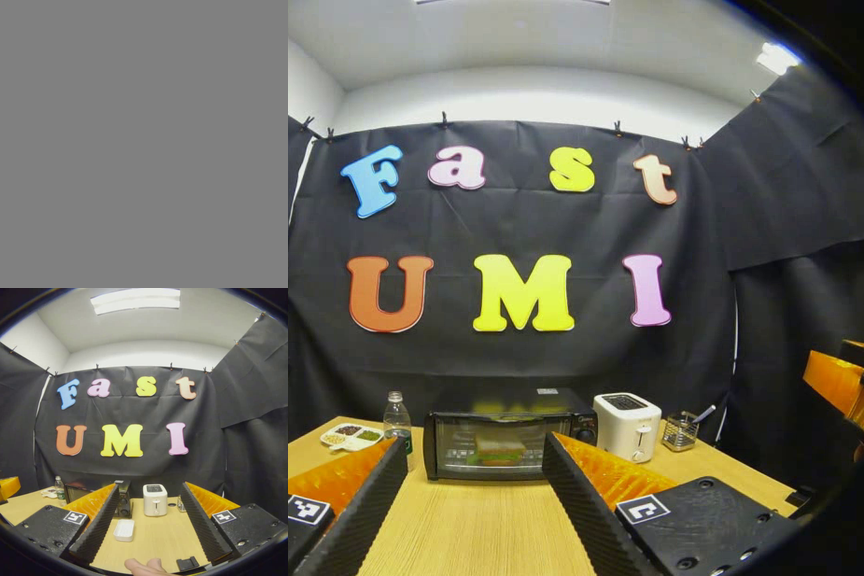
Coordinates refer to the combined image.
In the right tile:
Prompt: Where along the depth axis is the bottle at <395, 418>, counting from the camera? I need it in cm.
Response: Depth: 44.5 centimeters.

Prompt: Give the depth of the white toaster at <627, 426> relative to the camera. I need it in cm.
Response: Its depth is about 57.1 centimeters.

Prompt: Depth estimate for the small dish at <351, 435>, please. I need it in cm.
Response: Close to 50.4 centimeters.

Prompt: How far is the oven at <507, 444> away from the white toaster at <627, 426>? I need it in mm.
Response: Close to 257 millimeters.

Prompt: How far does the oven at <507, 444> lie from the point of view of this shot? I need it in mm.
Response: That's 484 millimeters.

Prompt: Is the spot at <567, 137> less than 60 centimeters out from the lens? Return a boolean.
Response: false

